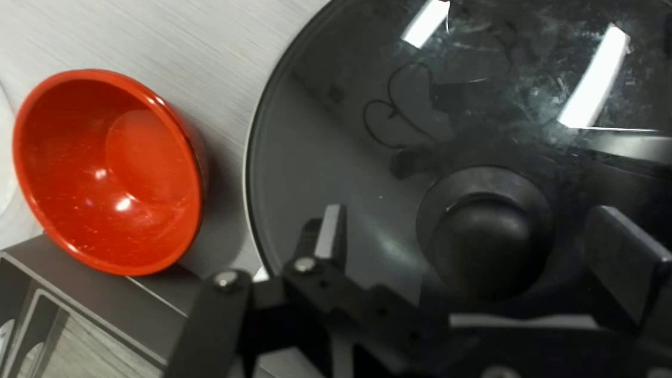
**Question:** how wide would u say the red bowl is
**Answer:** ~6.2 in.

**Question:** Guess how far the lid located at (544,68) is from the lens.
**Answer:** ~7.0 in.

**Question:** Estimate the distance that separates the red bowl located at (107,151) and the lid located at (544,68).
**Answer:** ~14.5 in.

